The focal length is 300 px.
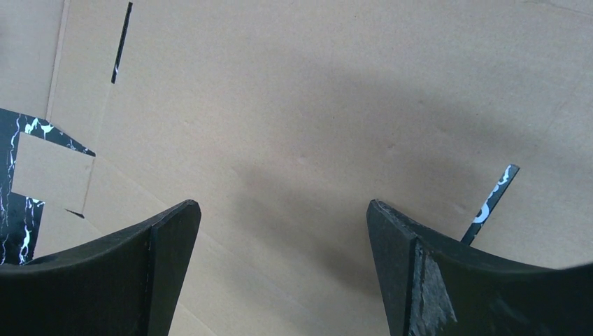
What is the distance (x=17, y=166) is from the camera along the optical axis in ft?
0.980

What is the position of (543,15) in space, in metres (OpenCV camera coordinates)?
(0.097, -0.062, 0.118)

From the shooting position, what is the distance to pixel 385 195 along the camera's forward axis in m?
0.150

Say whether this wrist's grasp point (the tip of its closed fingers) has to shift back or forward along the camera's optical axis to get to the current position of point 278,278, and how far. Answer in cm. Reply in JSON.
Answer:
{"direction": "forward", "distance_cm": 3.2}

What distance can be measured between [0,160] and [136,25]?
0.787 feet

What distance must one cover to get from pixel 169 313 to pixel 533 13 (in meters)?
0.185

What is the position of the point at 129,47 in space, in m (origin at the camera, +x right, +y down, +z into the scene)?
(-0.121, -0.089, 0.216)

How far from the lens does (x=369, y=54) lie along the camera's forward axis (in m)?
0.147

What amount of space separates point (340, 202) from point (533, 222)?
84mm

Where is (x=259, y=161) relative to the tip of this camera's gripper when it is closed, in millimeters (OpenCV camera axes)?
(-14, -23, 29)

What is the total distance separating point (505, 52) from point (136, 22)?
0.738 ft

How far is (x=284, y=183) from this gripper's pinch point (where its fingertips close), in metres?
0.026

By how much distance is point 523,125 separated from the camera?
12.4cm

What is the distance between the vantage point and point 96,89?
0.235m

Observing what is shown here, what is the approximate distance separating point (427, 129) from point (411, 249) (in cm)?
6.7

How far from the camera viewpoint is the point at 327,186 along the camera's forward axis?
0.162m

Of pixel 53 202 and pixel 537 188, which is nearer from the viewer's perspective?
pixel 537 188

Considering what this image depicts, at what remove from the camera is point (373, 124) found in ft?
0.491

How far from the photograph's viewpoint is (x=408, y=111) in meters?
0.142

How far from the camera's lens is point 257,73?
17.4 centimetres

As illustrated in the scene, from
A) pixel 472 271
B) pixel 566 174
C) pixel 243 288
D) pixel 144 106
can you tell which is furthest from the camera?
pixel 144 106

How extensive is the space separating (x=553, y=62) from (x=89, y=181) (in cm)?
30.8

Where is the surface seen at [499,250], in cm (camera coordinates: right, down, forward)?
(8.9, 3.5, 13.2)

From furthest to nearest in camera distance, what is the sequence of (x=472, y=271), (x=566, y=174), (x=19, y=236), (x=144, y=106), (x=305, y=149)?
(x=19, y=236) > (x=144, y=106) > (x=305, y=149) > (x=566, y=174) > (x=472, y=271)

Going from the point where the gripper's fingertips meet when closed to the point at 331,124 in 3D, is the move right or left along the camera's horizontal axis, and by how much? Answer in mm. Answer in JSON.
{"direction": "right", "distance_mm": 26}

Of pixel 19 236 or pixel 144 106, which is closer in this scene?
pixel 144 106

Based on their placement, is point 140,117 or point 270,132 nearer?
point 270,132
